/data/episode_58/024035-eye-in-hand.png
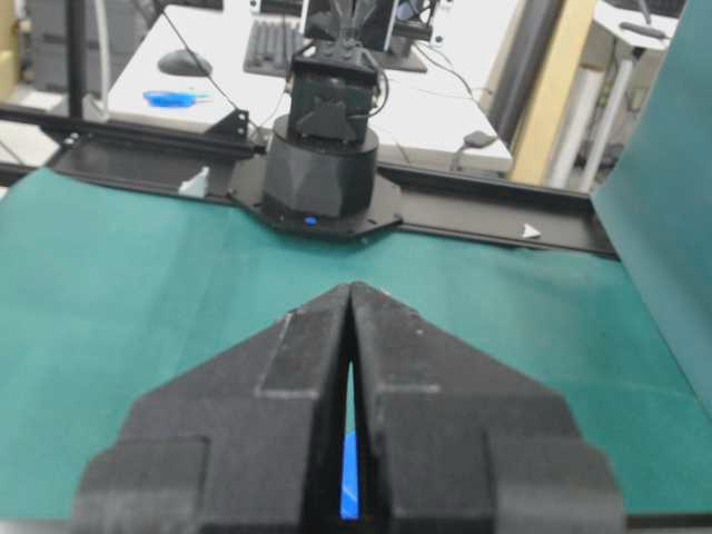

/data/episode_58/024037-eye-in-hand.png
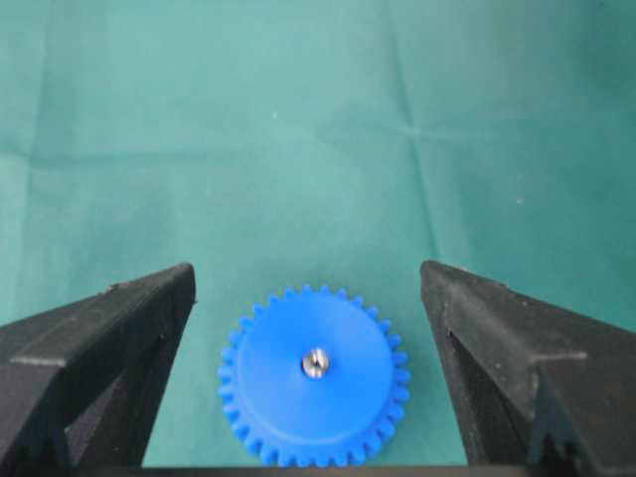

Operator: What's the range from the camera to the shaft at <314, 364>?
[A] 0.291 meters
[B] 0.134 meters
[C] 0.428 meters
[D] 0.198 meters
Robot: A
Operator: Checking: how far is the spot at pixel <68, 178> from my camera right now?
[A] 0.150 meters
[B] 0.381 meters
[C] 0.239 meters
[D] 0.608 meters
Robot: B
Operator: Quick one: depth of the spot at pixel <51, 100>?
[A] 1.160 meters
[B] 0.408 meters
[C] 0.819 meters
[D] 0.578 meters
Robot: B
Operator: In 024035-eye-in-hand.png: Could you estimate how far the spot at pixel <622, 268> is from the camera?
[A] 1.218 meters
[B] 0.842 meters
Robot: B
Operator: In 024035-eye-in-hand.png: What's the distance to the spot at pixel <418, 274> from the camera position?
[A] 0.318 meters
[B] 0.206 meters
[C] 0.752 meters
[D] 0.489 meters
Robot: C
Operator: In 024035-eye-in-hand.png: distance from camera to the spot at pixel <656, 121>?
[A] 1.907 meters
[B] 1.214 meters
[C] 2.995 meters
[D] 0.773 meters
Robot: D
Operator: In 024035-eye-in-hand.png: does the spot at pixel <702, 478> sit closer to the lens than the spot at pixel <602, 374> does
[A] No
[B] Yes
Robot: B
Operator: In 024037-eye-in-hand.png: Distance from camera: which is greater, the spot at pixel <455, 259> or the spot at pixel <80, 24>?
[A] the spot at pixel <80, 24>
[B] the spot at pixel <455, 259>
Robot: A
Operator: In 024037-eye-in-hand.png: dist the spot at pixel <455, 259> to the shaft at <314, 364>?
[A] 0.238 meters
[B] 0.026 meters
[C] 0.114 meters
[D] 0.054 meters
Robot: C
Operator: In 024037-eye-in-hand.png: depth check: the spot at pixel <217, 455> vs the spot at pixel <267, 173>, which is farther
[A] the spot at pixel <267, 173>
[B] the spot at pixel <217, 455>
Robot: A
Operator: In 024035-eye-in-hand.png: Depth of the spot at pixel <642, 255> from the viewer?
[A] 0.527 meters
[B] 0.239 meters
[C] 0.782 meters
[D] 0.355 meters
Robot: C
